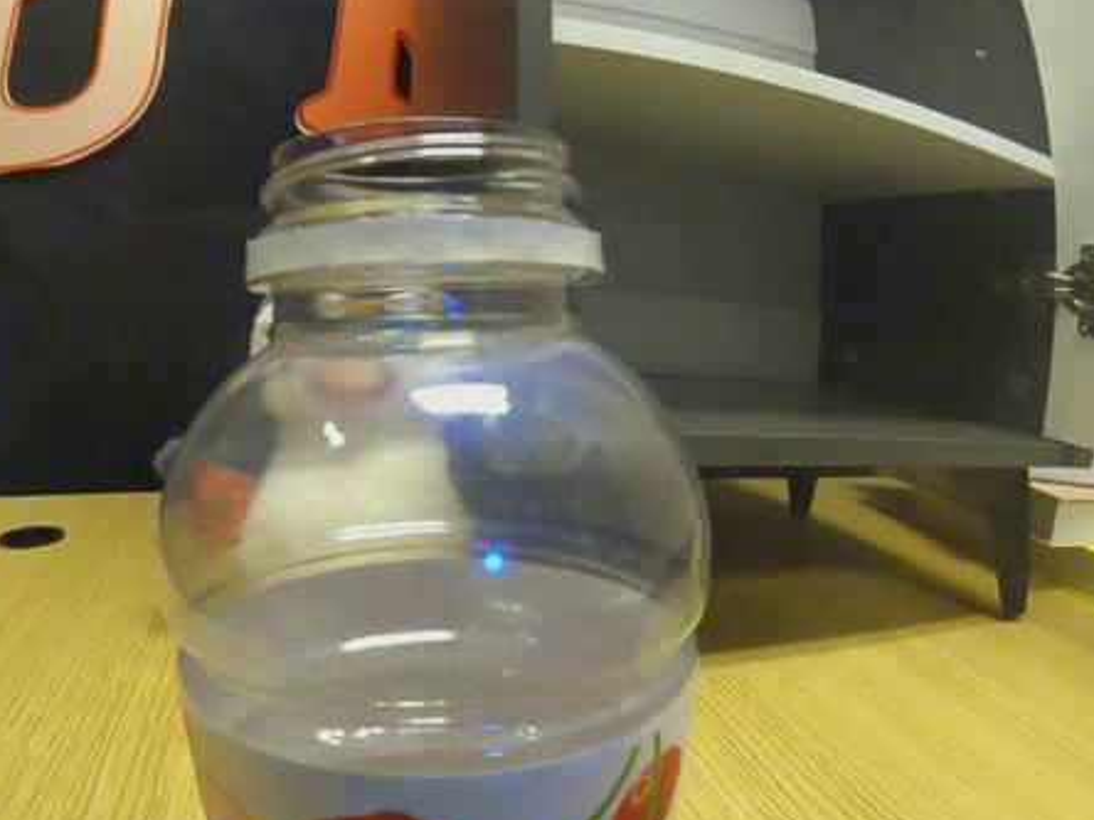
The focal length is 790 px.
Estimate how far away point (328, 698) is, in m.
0.080
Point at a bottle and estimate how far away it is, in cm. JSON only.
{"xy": [427, 503], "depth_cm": 8.1}
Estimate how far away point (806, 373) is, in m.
0.613
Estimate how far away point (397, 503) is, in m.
0.081
